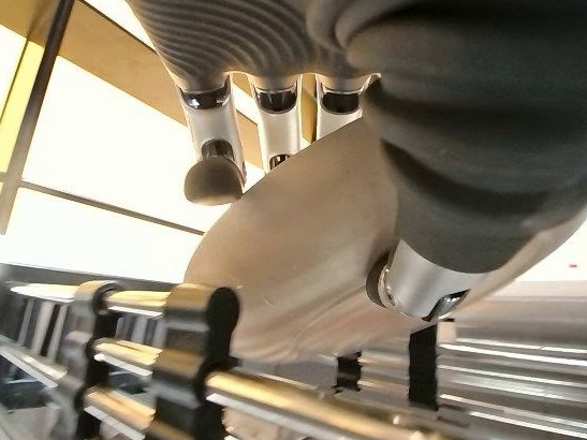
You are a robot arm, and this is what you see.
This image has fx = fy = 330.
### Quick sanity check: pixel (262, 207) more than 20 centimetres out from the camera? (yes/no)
no

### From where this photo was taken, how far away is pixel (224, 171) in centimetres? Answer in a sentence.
It's roughly 11.5 centimetres from the lens.

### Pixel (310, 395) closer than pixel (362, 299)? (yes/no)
yes

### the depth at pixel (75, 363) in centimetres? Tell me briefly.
Approximately 15.3 centimetres.

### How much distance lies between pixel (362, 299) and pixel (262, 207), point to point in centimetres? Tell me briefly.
roughly 4.8 centimetres

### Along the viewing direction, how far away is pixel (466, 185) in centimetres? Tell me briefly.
Maybe 5.9 centimetres.

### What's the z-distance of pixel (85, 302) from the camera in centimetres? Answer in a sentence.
The camera is 16.1 centimetres from pixel (85, 302).

